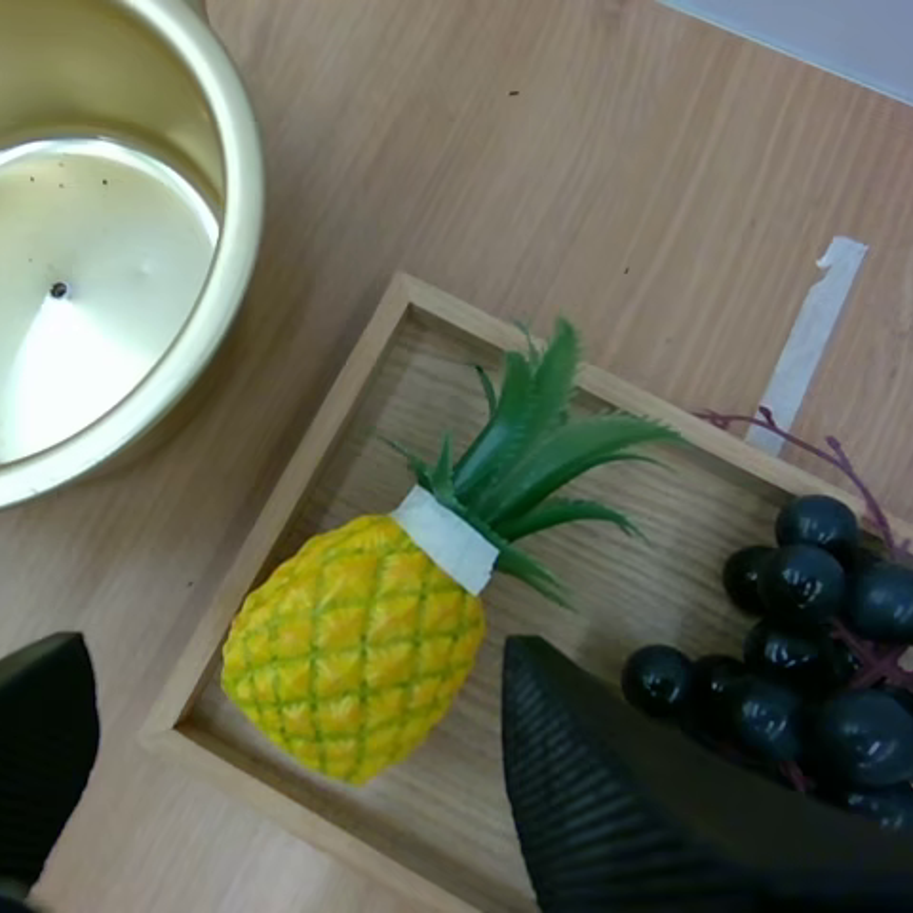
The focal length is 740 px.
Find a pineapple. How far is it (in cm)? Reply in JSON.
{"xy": [352, 647], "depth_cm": 17.2}
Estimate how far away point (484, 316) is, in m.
0.229
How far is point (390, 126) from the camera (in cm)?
26.8
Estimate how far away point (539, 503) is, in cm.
19.4
